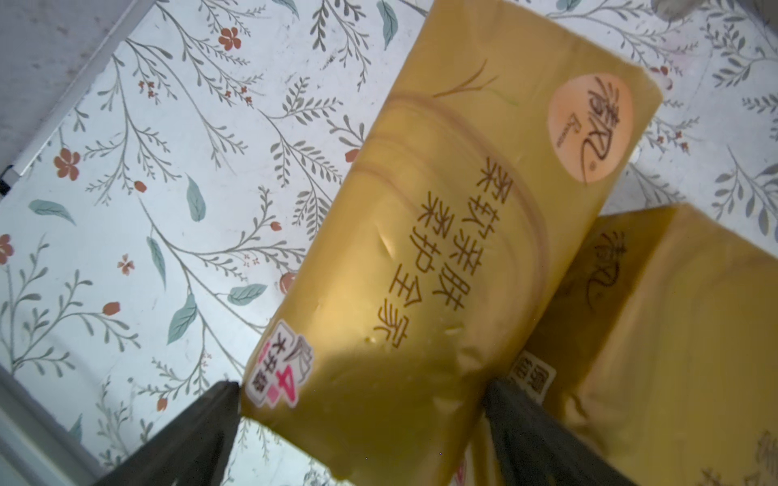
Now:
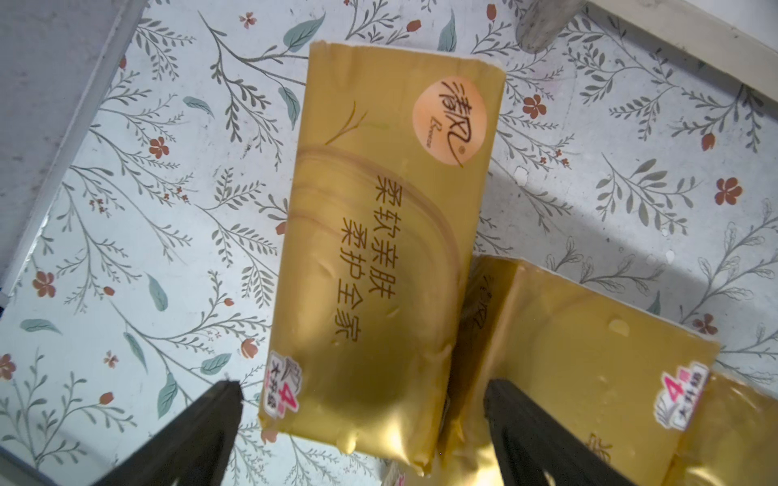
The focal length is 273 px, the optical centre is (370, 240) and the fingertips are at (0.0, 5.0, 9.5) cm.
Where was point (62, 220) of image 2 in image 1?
[103, 96]
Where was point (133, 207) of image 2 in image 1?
[188, 98]
